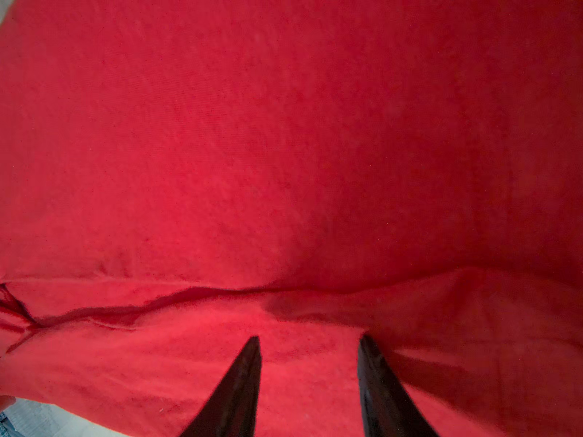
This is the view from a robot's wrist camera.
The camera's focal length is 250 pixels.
[request] whether the point at (439, 324) is farther from the viewer than the point at (267, 360)
[reply] no
[request] Quick check: how far is the point at (355, 257) from the point at (304, 138)? Round it.
[reply] ~0.04 m
[request] Estimate the distance that separates the point at (300, 106) and the point at (267, 360). Round it.
[reply] ~0.10 m
[request] What's the z-distance of the point at (355, 409) from the camera? Round it.
[reply] ~0.11 m
[request] Q: distance between the point at (78, 395) and the point at (355, 409)? Round it.
[reply] ~0.25 m
[request] So which is further, the point at (78, 395) or the point at (304, 138)?
[reply] the point at (78, 395)
[request] Is the point at (355, 257) more than 0.05 m from where the picture was taken?
[reply] yes
[request] I want to know how far the point at (300, 106) is from the camera. Round it.
[reply] ~0.08 m
